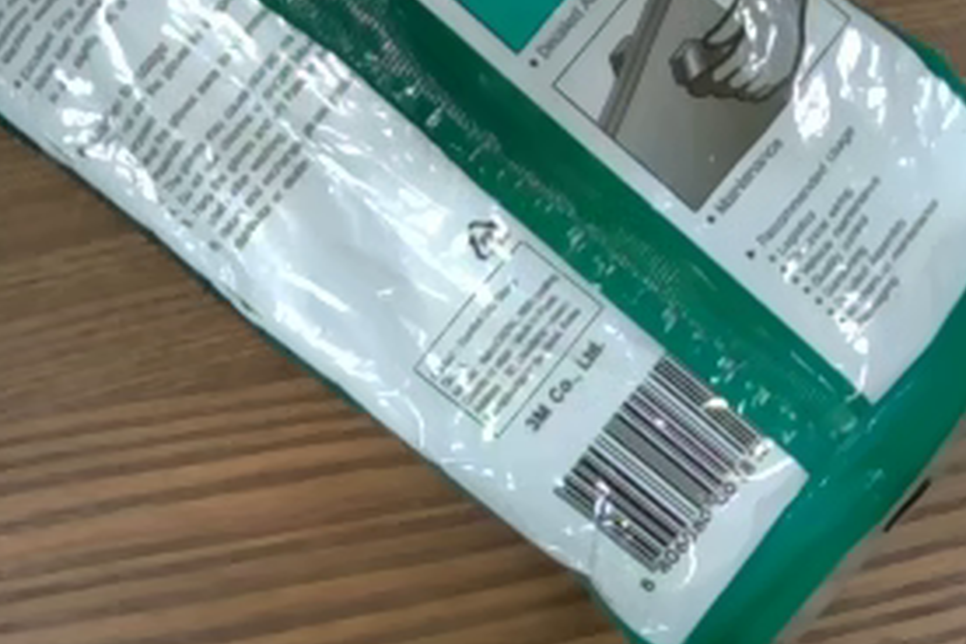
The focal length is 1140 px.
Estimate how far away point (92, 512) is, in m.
0.25
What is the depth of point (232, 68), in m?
0.22
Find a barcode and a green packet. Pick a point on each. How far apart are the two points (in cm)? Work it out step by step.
Barcode: pixel (670, 463), depth ≈ 23.1 cm
Green packet: pixel (631, 218), depth ≈ 22.4 cm
Offset across the image ≈ 5.0 cm
Depth offset = 23.1 - 22.4 = 0.7 cm
Total distance = √(offset across the image² + depth offset²) = √(5.0² + 0.7²) = 5.0 cm
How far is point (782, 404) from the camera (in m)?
0.23
